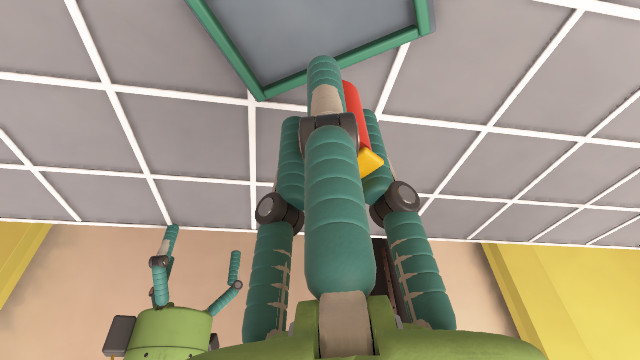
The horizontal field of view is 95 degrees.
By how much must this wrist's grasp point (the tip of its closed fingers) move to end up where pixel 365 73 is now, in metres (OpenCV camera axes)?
(0.029, -0.052, 0.081)

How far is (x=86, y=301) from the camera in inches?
39.05

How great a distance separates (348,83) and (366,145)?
0.121 ft

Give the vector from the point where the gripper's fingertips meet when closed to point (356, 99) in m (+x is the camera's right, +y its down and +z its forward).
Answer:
(0.012, -0.009, -0.007)

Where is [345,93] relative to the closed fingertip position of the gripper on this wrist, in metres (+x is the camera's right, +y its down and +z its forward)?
(0.007, -0.010, -0.009)

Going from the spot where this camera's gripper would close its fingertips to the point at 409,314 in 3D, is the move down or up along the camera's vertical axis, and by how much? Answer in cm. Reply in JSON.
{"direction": "down", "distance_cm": 6.7}

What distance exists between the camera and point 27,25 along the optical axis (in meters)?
0.178

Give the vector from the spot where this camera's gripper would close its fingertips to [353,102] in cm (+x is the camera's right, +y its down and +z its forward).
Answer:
(1.0, -0.6, -1.1)

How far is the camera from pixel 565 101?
0.238 m

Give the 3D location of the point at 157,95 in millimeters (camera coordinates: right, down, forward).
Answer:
(-119, -62, 215)

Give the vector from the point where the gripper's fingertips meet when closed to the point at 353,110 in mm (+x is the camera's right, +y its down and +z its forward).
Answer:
(9, -2, -15)

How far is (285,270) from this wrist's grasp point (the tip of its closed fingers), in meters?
0.065

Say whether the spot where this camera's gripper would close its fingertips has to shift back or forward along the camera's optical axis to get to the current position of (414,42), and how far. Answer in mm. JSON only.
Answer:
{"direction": "forward", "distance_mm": 65}

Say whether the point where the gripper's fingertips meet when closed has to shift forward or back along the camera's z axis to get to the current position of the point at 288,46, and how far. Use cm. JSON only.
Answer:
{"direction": "forward", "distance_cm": 5.5}

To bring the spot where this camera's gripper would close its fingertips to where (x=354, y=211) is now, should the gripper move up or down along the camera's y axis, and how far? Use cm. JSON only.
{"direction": "down", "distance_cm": 3.2}

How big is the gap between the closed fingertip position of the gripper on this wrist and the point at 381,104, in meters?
0.114

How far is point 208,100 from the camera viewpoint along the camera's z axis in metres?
0.220

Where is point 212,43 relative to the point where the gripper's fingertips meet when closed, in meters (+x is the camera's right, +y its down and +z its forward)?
(-0.073, -0.063, 0.060)
